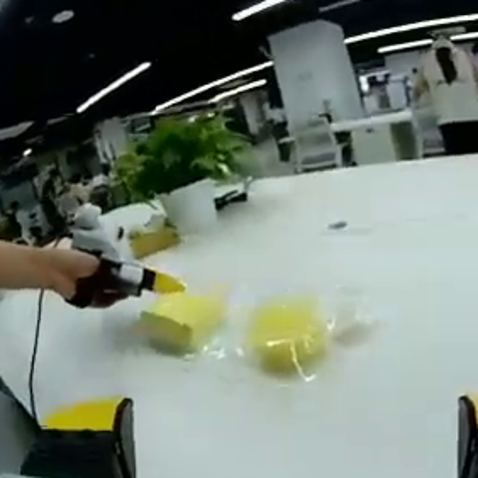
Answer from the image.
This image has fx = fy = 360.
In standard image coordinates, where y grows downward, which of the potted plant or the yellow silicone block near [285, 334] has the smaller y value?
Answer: The potted plant
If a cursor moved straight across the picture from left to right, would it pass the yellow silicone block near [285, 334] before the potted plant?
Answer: No
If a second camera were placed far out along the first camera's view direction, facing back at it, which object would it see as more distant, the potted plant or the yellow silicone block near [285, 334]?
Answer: The yellow silicone block
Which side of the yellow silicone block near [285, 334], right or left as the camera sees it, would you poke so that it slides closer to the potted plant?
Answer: Right
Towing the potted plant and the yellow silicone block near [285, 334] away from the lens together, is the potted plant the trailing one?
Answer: No
